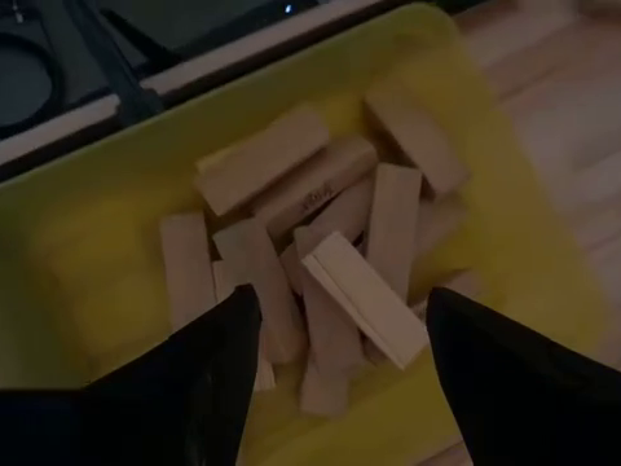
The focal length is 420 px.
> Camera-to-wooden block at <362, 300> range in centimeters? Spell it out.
twenty centimetres
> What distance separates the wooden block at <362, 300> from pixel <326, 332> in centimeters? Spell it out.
three centimetres
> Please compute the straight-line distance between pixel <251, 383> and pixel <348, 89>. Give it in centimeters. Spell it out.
twenty centimetres
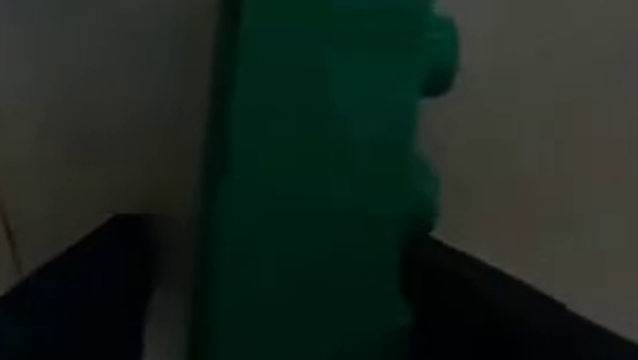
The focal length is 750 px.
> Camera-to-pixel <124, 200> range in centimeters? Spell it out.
ten centimetres
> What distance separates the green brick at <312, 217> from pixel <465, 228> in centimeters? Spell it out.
five centimetres
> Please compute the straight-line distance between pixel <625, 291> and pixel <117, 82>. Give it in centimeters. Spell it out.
eight centimetres
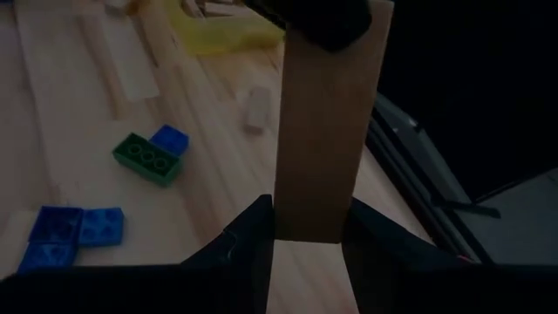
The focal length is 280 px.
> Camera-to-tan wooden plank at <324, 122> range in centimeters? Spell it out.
eight centimetres
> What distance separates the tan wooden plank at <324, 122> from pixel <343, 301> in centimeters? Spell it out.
twenty-eight centimetres
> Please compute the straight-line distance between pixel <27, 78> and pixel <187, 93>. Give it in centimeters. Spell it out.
eighteen centimetres
